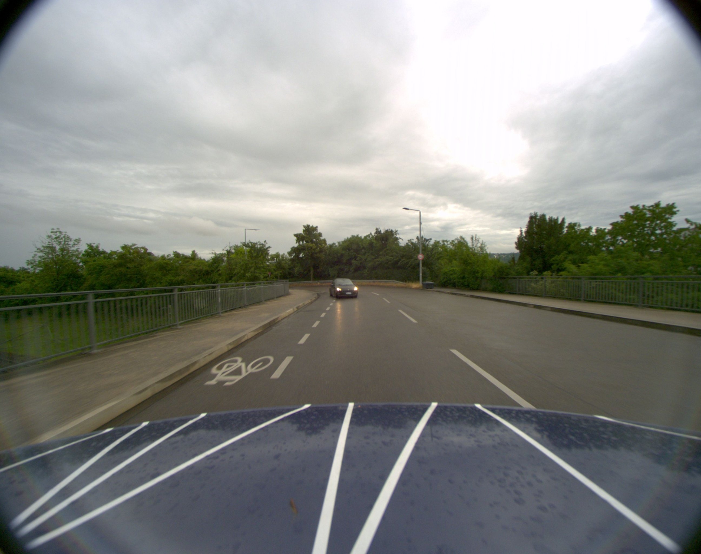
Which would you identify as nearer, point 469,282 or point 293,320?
point 293,320

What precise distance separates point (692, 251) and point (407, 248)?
21809mm

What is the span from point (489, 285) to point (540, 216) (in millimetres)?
7687

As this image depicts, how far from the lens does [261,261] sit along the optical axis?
2609 cm

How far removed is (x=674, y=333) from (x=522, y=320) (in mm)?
3353

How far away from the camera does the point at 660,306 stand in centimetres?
1034

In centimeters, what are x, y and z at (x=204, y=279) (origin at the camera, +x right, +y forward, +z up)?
(-1717, 2862, 8)

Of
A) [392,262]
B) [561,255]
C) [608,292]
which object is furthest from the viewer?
[392,262]

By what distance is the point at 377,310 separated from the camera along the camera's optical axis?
1190 cm

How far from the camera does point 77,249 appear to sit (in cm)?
4072

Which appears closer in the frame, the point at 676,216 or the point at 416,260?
the point at 676,216

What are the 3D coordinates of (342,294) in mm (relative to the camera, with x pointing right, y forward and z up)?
(-663, 17555, -1079)

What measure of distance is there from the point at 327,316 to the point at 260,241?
18.9m

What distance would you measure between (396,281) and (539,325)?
2267cm

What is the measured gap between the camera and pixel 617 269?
11.4 meters

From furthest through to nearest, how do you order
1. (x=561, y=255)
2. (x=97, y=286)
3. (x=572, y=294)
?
(x=97, y=286)
(x=561, y=255)
(x=572, y=294)

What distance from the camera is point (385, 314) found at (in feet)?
34.9

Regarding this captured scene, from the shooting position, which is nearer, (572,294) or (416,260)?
(572,294)

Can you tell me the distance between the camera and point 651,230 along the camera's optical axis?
48.2 ft

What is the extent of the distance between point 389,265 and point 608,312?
25461mm

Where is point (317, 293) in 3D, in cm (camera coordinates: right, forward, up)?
(-346, 2506, -135)

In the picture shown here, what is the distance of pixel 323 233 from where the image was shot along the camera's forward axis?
4395 cm

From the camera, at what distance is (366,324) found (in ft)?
27.9
